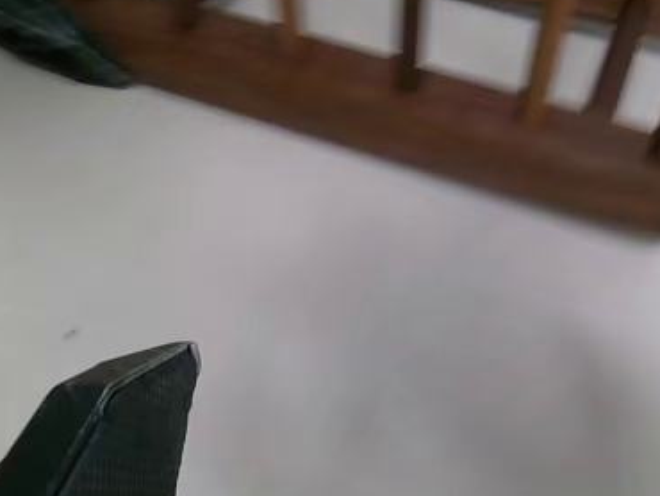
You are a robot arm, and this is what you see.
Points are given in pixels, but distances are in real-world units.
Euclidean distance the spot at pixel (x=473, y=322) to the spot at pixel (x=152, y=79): 14 centimeters.
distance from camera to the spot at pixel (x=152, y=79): 26 centimeters.
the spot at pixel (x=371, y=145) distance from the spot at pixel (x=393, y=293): 6 centimeters.
